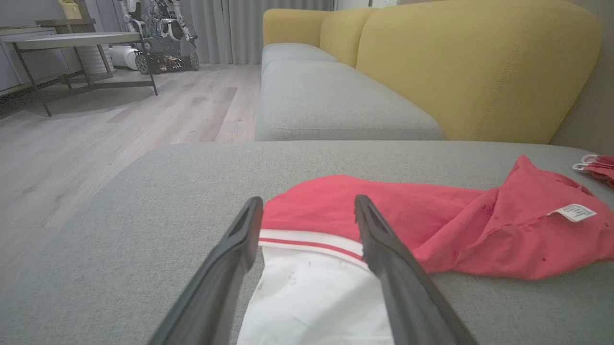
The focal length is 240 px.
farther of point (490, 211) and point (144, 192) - point (144, 192)
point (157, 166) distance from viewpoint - 38 centimetres
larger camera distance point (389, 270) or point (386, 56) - point (386, 56)
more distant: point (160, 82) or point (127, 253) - point (160, 82)
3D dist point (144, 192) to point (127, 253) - 11 centimetres
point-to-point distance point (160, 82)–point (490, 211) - 290 centimetres
